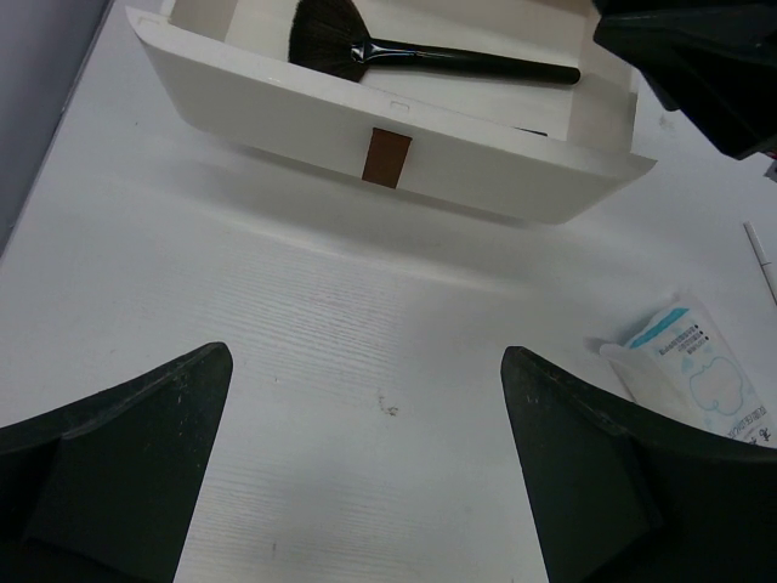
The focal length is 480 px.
In the camera image, which side of the gripper is the thin white pencil at (767, 267) on: left or right? right
Can you say whether moving the gripper left would take it away from the black round brush at (330, 41)? No.
To land on the thin white pencil at (767, 267), should the black round brush at (330, 41) move up or down on screen? down
